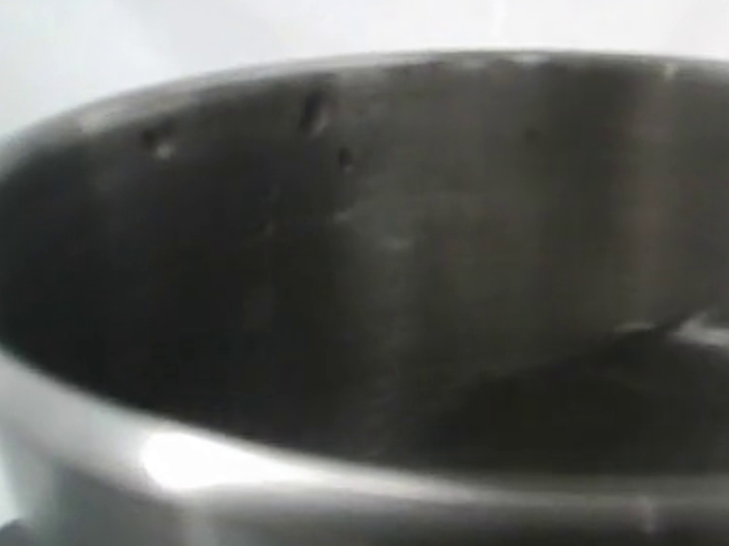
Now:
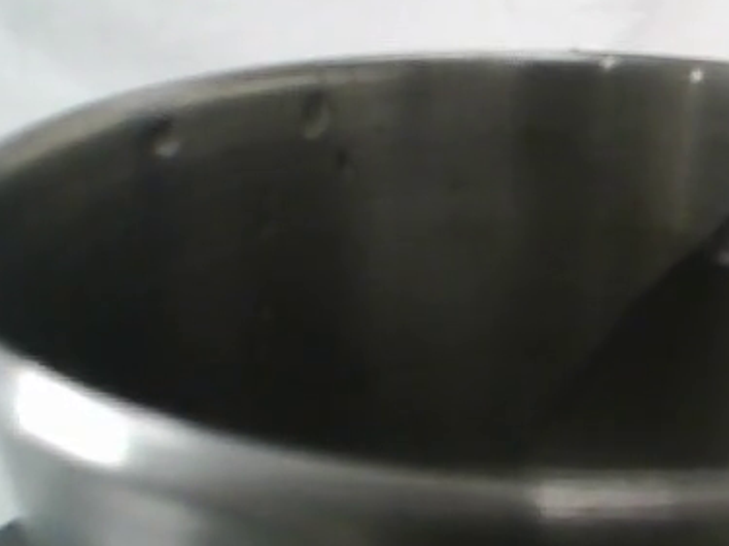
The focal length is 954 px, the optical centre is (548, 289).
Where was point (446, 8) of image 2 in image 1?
[454, 34]
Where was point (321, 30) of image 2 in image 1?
[334, 4]
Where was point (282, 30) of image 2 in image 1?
out of view
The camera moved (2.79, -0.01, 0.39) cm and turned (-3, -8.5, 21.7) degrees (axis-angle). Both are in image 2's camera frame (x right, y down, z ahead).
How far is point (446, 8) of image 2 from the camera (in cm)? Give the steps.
Match in image 1: (454, 34)
Lens distortion: small
With the camera's turn undone = (454, 34) rotated by (3, 8.5, -21.7) degrees = (495, 11)
Shift in x = 495 - 446 = 49 px
Pixels from centre = 495 - 548 = -53 px
Depth = (focal length * move right - pixels from centre * move ahead) / shift = (954 * 2.79 - (-53) * 0.39) / 49 = (2661.66 - (-20.67)) / 49 = 2682.33 / 49 = 54.7 cm
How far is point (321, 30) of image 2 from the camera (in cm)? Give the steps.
Match in image 1: (334, 4)
Lens distortion: small
With the camera's turn undone = (334, 4) rotated by (3, 8.5, -21.7) degrees = (376, 31)
Shift in x = 376 - 321 = 55 px
Pixels from centre = 376 - 548 = -172 px
Depth = (focal length * move right - pixels from centre * move ahead) / shift = (954 * 2.79 - (-172) * 0.39) / 55 = (2661.66 - (-67.08)) / 55 = 2728.74 / 55 = 49.6 cm
